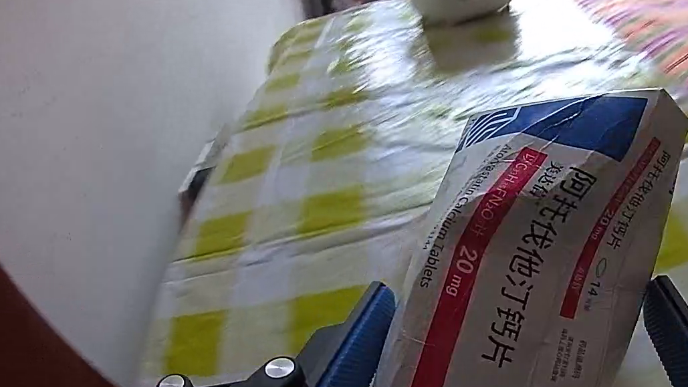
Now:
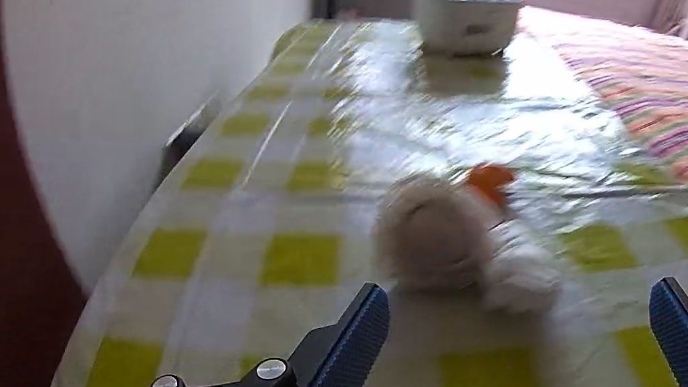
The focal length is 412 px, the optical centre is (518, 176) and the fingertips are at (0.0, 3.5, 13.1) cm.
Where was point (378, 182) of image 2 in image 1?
[397, 200]
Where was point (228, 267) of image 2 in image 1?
[257, 346]
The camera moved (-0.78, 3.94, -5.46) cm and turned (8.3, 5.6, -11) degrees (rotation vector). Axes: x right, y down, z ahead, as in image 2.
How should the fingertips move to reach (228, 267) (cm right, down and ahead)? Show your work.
Match in image 1: (257, 346)
Lens distortion: too large to triangulate
Depth by eye ≈ 22.8 cm
Right of the camera ≈ -20.0 cm
Down from the camera ≈ 6.3 cm
Offset = (right, down, depth) − fingertips = (-20.0, 6.3, 22.8) − (0.0, 3.5, 13.1) = (-20.0, 2.8, 9.7) cm
If I closed now, would that point be between the fingertips? no
